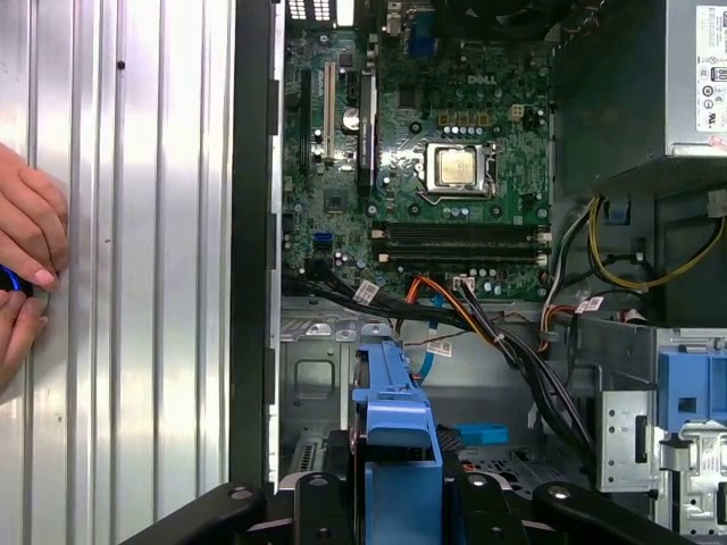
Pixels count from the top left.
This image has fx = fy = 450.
please estimate depth for the spot at (105, 480)
Use centimetres.
41.8 centimeters

The spot at (240, 151) and the spot at (617, 142): which of them is farther from the lens?
the spot at (617, 142)

Q: distance between the spot at (105, 480) and the spot at (632, 176), in centimetres?
52.1 centimeters

